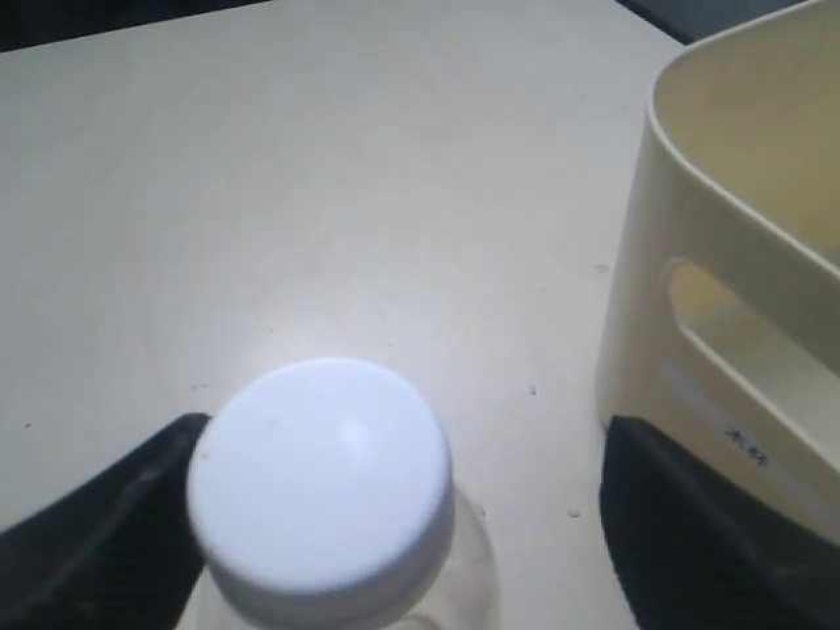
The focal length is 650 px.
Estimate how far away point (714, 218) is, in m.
0.164
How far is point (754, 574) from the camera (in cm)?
7.1
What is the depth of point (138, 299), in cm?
33.3
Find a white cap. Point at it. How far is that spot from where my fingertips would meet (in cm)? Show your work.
Where the fingertips would meet: pixel (414, 459), depth: about 12.0 cm
White cap: pixel (322, 495), depth: about 8.5 cm
Ahead = object depth - fingertip depth = 8.5 - 12.0 = -3.5 cm
Right of the fingertips: about -1.2 cm
Down from the fingertips: about -0.5 cm
Distance = sqrt(ahead^2 + right^2 + down^2) = sqrt((-3.5)^2 + (-1.2)^2 + (-0.5)^2) = 3.7 cm
